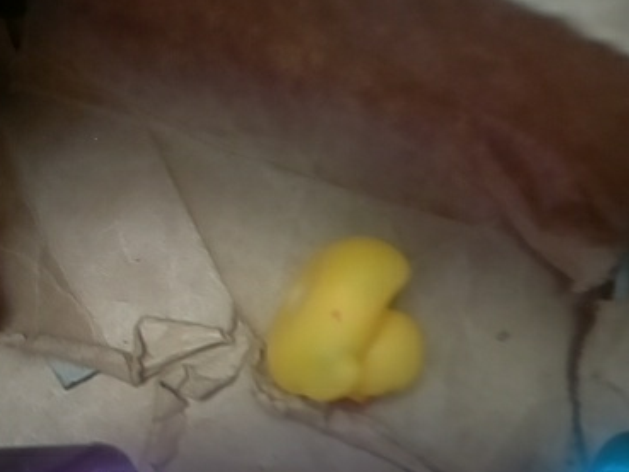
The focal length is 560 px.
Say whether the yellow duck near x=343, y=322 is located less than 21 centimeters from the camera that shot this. Yes
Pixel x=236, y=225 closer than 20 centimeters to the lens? Yes
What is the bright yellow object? It looks like a rubber duck lying on its side or upside down.
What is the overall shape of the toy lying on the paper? Rounded and lumpy
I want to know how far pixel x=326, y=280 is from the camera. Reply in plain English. It's about 10.0 centimeters away.
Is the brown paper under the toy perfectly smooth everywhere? No, it's creased and crumpled in places.
